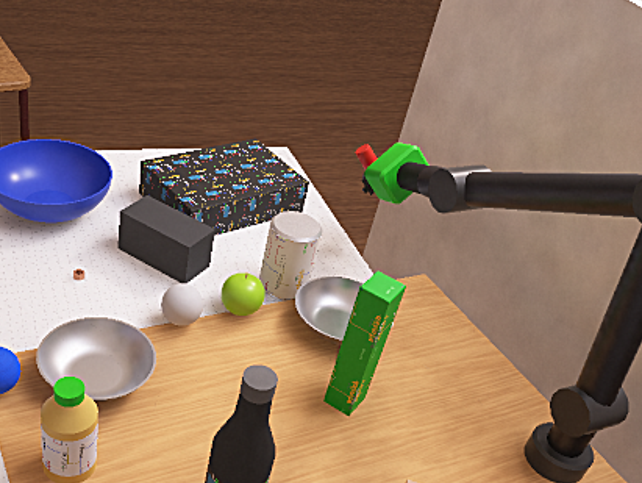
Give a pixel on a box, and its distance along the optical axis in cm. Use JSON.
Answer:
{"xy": [364, 341], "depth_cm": 86.3}

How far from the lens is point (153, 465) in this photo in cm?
79.8

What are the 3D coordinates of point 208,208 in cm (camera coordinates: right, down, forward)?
(-17.3, -5.0, 114.3)

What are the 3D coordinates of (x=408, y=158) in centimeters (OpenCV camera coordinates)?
(12.2, -11.6, 110.4)

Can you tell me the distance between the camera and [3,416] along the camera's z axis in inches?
31.67

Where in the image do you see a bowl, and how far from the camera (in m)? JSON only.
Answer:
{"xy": [47, 178], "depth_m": 1.200}

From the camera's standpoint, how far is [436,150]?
4.839ft

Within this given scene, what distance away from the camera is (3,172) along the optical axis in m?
1.153

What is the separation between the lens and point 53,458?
2.389 feet

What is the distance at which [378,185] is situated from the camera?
1.112m

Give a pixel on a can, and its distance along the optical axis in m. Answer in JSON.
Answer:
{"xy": [289, 254], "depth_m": 1.039}

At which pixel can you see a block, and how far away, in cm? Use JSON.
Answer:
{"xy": [166, 239], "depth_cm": 104.9}

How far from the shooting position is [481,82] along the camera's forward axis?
1347 millimetres

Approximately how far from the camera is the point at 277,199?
48.63 inches
